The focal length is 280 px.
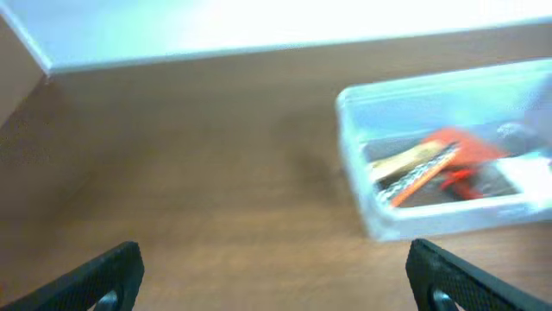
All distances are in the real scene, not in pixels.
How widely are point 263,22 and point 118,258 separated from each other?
0.628 m

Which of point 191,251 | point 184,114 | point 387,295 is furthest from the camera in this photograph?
point 184,114

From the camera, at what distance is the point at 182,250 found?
0.353 m

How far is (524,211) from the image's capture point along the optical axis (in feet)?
1.006

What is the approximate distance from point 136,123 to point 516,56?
751mm

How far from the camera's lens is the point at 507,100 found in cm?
39.8

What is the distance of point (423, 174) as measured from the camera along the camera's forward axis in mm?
356

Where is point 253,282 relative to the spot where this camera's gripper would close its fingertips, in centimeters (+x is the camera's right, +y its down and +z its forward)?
(-2.7, 11.1, 22.7)

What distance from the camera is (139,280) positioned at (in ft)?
0.312

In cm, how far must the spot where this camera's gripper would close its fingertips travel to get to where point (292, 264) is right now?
25.6

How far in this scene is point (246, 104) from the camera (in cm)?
52.5

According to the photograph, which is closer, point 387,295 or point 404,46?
point 387,295

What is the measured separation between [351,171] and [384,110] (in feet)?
0.332

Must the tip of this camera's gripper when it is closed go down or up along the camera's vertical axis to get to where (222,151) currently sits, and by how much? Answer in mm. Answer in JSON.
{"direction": "up", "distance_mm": 41}

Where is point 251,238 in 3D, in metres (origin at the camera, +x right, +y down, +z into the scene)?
(-0.033, 0.104, 0.357)

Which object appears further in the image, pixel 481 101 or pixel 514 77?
pixel 481 101

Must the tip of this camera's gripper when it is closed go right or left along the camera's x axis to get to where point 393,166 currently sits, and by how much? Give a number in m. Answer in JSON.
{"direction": "right", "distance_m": 0.158}

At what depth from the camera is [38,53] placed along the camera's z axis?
643 millimetres

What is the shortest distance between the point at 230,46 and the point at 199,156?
32.9cm

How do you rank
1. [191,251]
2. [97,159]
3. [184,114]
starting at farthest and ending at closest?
1. [184,114]
2. [97,159]
3. [191,251]

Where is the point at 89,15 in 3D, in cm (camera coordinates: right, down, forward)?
(-40.2, -30.0, 59.3)

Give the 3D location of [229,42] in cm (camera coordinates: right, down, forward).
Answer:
(-11.0, -26.3, 64.9)

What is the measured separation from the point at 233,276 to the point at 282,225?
0.087m

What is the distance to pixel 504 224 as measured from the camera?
338 millimetres

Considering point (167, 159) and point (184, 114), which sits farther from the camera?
point (184, 114)

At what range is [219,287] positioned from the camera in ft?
1.057

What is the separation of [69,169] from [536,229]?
67.0 centimetres
